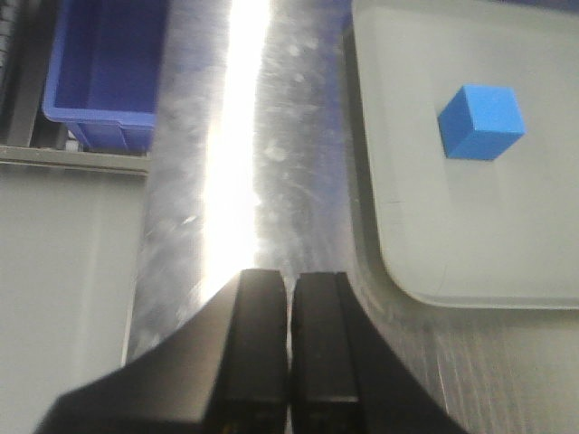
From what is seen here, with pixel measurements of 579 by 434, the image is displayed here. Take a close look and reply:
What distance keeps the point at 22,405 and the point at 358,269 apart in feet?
3.082

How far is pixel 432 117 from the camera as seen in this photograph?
306mm

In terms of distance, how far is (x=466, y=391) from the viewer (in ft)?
0.780

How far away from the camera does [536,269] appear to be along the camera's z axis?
0.269 meters

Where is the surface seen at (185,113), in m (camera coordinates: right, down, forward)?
(-0.060, -0.052, 0.281)

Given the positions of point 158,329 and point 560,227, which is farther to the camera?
point 560,227

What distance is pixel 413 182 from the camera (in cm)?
28.1

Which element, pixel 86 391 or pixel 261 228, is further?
pixel 261 228

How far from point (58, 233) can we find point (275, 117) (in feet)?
2.999

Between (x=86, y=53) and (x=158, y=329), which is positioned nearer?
(x=158, y=329)

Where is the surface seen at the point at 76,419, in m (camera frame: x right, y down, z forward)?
(-0.025, 0.028, 0.056)

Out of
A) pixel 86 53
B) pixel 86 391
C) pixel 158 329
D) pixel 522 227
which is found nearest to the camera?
pixel 86 391

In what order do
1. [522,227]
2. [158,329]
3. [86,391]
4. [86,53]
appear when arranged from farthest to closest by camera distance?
[86,53] → [522,227] → [158,329] → [86,391]

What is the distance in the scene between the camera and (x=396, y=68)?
321mm

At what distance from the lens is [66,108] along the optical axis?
0.817 metres

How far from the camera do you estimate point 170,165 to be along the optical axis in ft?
0.865

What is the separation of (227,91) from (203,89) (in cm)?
1.6

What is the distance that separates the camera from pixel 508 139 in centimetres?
27.7

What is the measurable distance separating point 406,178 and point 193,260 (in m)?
0.140

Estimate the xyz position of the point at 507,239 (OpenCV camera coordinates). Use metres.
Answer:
(0.138, 0.026, 0.275)

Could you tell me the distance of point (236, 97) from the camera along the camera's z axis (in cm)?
29.4

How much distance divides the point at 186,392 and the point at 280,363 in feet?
0.071

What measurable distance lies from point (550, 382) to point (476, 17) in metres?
0.266
